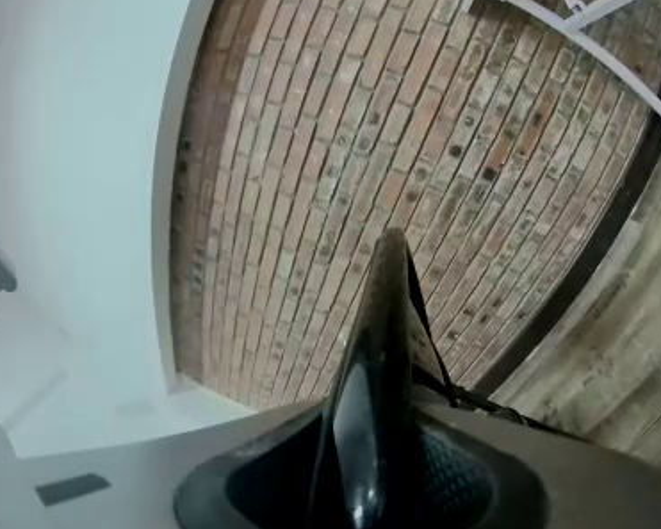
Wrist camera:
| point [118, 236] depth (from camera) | 0.87 meters. |
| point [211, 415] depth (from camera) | 1.26 meters. |
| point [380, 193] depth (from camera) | 0.73 meters. |
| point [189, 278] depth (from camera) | 1.05 meters. |
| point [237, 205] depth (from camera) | 0.86 meters. |
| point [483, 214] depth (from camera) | 0.67 meters. |
